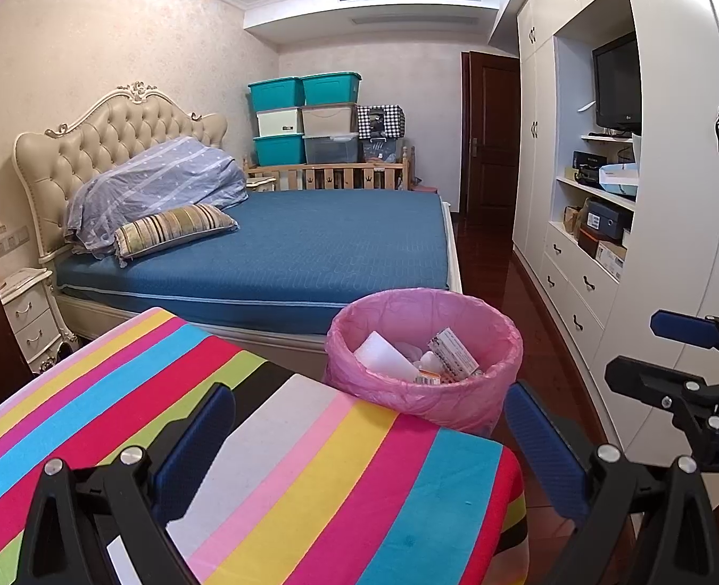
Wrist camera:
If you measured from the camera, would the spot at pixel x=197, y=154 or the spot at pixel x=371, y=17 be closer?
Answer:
spot at pixel x=197, y=154
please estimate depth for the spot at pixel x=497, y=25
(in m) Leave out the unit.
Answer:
2.28
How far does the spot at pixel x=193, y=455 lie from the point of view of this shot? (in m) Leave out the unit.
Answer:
0.07
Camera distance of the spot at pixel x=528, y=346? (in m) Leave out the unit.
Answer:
1.57
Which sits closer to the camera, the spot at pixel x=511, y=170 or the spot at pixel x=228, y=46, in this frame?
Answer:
spot at pixel x=228, y=46
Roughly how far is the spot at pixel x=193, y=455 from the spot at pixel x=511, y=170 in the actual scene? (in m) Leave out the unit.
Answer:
3.93
